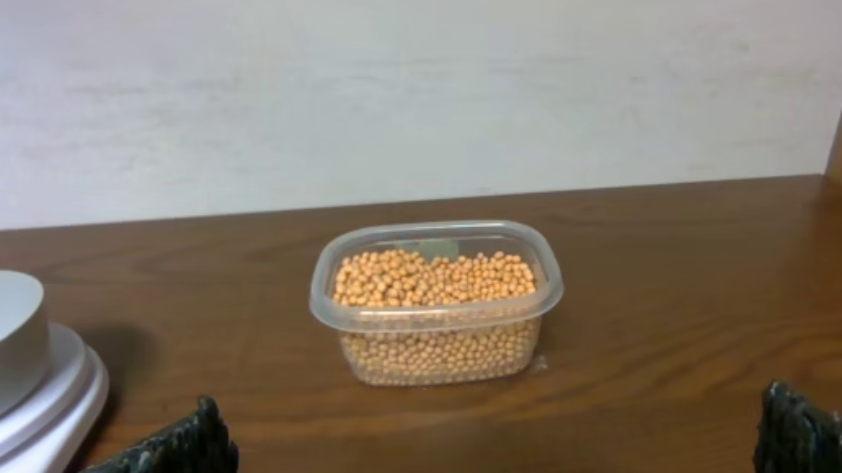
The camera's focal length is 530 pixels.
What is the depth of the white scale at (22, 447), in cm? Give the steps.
Physical size ≈ 4.1 cm
Edge pixels: (1, 415), (66, 465)
Size in the image = √((66 - 1)² + (465 - 415)²) = 82 px
Distance = focal length · physical size / size in the image = 530 · 4.1 / 82 = 26.5 cm
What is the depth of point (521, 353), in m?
0.349
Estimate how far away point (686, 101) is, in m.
0.632
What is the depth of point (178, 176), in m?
0.567
